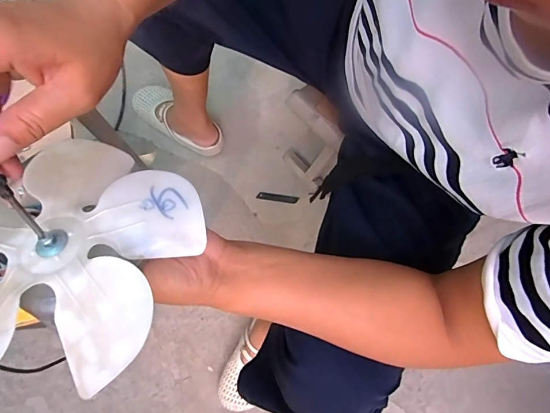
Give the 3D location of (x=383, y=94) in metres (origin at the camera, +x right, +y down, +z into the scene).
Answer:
(0.094, -0.098, 0.328)

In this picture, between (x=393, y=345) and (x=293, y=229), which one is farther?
(x=293, y=229)

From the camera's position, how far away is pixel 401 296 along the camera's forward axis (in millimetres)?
323

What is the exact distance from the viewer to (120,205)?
0.858 ft

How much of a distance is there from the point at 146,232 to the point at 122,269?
36 mm

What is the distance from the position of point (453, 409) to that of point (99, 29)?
2.920 ft

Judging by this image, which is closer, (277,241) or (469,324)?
(469,324)

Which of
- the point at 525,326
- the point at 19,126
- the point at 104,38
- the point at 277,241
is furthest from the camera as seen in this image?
the point at 277,241

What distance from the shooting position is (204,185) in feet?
3.102

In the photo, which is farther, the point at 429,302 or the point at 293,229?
the point at 293,229

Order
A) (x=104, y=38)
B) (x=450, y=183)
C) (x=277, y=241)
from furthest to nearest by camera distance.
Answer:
(x=277, y=241)
(x=450, y=183)
(x=104, y=38)

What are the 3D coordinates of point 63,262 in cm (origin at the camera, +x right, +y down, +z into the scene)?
(-13.4, 3.5, 24.1)

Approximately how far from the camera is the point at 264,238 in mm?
872

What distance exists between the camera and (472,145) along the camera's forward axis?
27.7 cm

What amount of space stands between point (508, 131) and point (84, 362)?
29.4cm

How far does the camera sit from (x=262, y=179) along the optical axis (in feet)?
3.015

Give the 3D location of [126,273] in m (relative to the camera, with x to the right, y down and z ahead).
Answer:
(-0.089, 0.040, 0.230)

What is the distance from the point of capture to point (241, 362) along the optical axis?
757 millimetres

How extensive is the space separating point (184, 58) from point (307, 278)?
503 millimetres

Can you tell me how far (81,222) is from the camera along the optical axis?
256mm

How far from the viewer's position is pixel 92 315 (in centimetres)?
22.3

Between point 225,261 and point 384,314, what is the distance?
13.9 cm

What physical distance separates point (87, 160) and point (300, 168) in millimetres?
638
